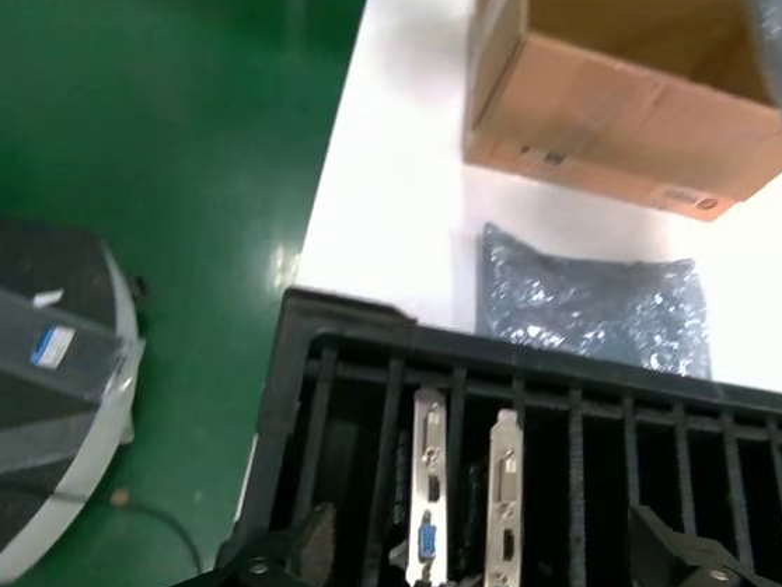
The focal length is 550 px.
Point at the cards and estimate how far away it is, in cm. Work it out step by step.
Pixel: (502, 517)
Edges: (487, 521), (522, 523)
Size in the image = sqrt((522 - 487)^2 + (523 - 521)^2) = 35 px
Real size: about 1.8 cm
Distance = focal length * real size / size in the image = 550 * 1.8 / 35 = 28.3 cm
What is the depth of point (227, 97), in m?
1.35
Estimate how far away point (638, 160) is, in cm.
55.1
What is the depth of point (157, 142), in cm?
124.7
